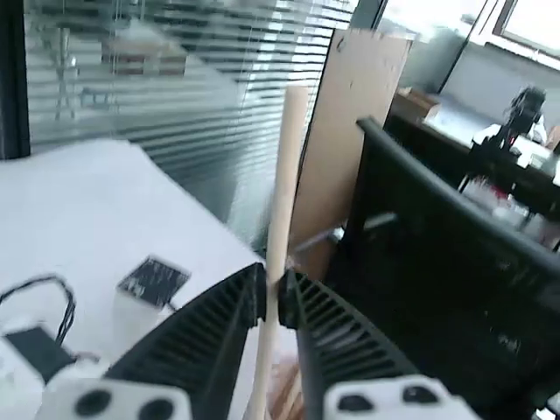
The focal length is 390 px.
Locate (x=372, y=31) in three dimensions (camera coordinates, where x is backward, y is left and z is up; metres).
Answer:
(-1.196, -0.253, 0.541)

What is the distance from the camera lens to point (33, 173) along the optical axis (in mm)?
594

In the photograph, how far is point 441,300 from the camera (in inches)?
26.89

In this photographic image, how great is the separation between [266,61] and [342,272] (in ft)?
1.831

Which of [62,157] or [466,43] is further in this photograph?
[466,43]

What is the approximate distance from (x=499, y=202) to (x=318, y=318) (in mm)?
1456

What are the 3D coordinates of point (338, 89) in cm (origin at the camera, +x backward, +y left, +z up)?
(-116.9, -14.7, 35.7)

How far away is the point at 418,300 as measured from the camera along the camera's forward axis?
0.718m

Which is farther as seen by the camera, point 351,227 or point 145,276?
point 351,227

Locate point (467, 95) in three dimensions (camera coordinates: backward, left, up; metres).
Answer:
(-2.020, -0.913, 0.584)

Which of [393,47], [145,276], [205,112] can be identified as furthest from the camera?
[393,47]

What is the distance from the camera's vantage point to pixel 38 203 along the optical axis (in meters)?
0.549

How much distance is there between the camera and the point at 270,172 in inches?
49.41

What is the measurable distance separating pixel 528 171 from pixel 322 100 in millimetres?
612

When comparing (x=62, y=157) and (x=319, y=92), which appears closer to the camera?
(x=62, y=157)

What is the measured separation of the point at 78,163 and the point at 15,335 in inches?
20.01

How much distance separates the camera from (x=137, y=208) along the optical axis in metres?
0.605

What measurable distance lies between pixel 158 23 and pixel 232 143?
14.70 inches

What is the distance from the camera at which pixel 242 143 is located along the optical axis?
1092 mm

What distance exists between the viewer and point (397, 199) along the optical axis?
647 millimetres

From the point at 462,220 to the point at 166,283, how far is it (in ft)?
1.336

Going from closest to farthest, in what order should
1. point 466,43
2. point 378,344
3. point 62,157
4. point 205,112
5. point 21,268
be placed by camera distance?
point 378,344, point 21,268, point 62,157, point 205,112, point 466,43

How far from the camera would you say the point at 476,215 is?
0.512 m
